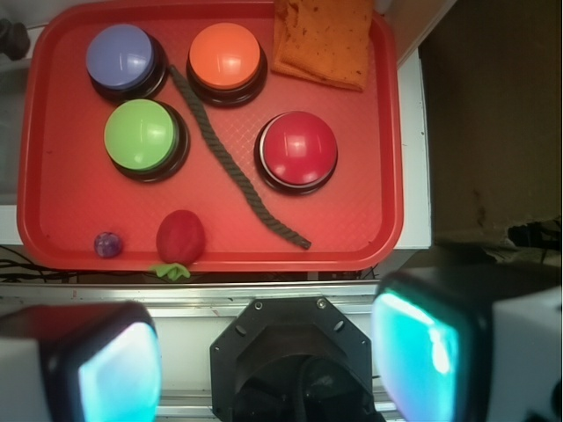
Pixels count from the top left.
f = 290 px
> Give the depth of the surface at (270,237) relative to the camera. Use centimetres. Return JSON.
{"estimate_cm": 30.5}
> distance the button at (124,57) and the ball at (108,245)
Use centimetres. Return JSON.
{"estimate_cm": 19.2}
> What is the direct line distance between the surface at (313,129) and the surface at (508,122) (centimetres)? Return JSON.
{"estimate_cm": 20.7}
> Give the 3D distance separating the surface at (532,79) and the surface at (270,237). Use centimetres. Return JSON.
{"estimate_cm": 29.9}
